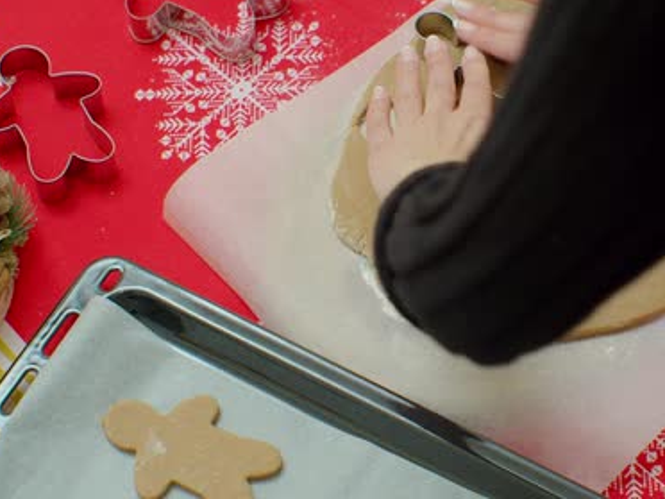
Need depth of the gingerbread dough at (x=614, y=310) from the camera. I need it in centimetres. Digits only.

94.4

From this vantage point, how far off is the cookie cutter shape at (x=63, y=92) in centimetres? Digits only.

105.4

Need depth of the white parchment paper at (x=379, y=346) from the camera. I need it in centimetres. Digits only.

94.1

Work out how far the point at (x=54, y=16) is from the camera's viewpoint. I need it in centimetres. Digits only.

110.2

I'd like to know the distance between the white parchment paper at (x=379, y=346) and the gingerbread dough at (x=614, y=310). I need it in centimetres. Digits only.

15.0

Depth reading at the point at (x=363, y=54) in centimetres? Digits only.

106.5

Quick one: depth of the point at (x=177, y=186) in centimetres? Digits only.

100.3

